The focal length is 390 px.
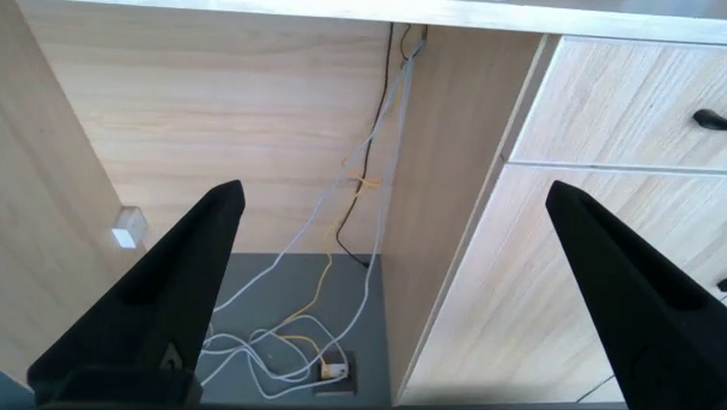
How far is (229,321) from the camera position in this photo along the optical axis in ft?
3.647

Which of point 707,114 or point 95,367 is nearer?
point 95,367

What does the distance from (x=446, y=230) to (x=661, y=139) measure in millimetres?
261

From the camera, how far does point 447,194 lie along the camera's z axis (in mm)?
547

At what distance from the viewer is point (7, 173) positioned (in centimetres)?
74.4

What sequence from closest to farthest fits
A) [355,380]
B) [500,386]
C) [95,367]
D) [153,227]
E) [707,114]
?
[95,367] < [707,114] < [500,386] < [355,380] < [153,227]

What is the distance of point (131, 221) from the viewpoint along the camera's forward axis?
41.90 inches

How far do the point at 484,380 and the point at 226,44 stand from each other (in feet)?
2.693

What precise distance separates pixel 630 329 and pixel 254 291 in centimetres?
116.3

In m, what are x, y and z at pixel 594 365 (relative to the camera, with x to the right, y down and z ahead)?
(0.420, 0.290, 0.720)

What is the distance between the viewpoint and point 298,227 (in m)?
1.164

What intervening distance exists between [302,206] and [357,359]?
0.428 meters

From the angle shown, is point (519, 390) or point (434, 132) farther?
point (519, 390)

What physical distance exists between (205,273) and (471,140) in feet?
1.330

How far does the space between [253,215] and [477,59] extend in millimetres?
825

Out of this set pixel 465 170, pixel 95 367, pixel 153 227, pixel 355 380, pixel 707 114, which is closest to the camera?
pixel 95 367

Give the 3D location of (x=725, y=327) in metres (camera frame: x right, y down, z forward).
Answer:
(0.070, 0.024, 0.077)

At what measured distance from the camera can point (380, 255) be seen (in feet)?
4.087

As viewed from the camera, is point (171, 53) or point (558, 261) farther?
point (171, 53)

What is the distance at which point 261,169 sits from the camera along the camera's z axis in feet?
3.343

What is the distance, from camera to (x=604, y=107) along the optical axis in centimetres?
32.1

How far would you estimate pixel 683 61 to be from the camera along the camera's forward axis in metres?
0.294

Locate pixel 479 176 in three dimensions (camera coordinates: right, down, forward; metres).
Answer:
(0.125, -0.028, 0.431)
